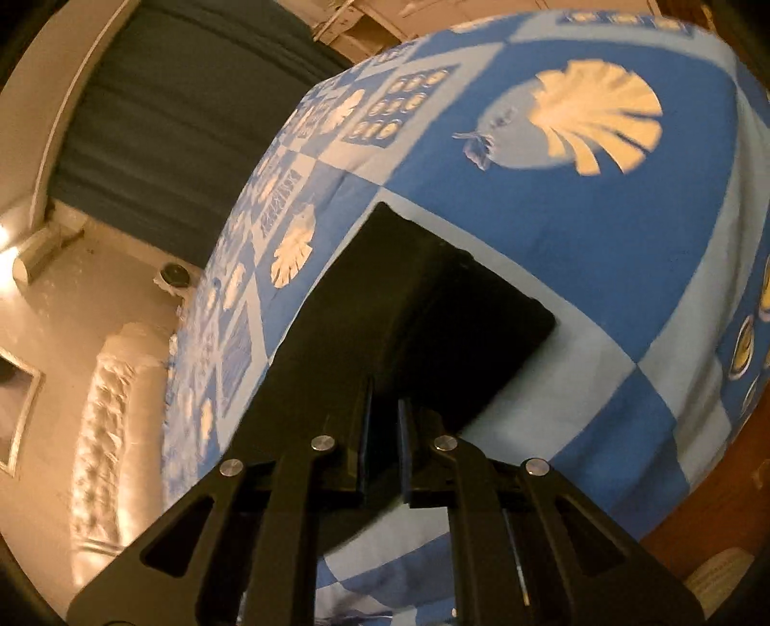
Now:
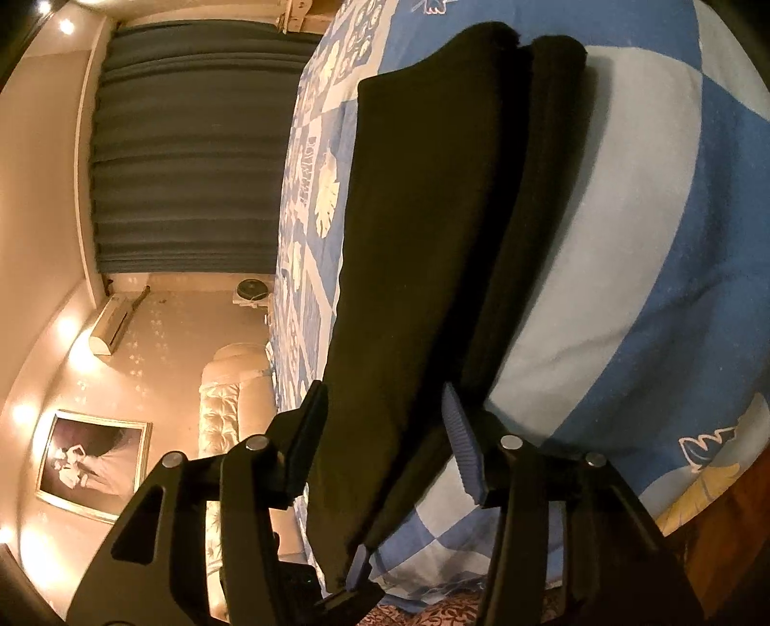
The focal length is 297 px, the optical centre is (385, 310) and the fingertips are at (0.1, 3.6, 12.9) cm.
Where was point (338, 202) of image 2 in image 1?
[304, 267]
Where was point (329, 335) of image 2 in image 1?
[258, 382]
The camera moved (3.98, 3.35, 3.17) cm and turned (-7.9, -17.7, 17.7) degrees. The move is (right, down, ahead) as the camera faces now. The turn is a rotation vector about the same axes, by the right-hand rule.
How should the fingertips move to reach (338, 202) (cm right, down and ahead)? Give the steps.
Match in image 1: (304, 267)
Lens distortion: small
Corrected for the turn = (304, 267) rotated by (7.9, 17.7, -17.7) degrees = (380, 240)
Disparity in x = 380 - 338 = 42 px
Pixels from centre = 380 - 385 = -5 px
Depth = (focal length * move right - pixels from centre * move ahead) / disparity = (297 * 3.98 - (-5) * 3.17) / 42 = (1182.06 - (-15.85)) / 42 = 1197.91 / 42 = 28.5 cm
Right of the camera: about -4.8 cm
Down from the camera: about -11.1 cm
Offset = (right, down, depth) - fingertips = (-4.8, -11.1, 28.5) - (0.1, 3.6, 12.9) = (-4.9, -14.7, 15.6) cm
Would closing now pinch that exact spot? no
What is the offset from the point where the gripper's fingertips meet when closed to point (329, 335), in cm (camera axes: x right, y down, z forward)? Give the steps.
Match in image 1: (258, 382)
Lens distortion: too large to triangulate
Depth by eye: about 31.4 cm
Right of the camera = (x - centre x) * depth / focal length = (329 - 385) * 31.4 / 297 = -5.9 cm
Down from the camera = (y - centre y) * depth / focal length = (335 - 310) * 31.4 / 297 = 2.6 cm
Offset = (right, down, depth) - fingertips = (-5.9, 2.6, 31.4) - (0.1, 3.6, 12.9) = (-6.0, -1.0, 18.5) cm
Would closing now pinch that exact spot? no
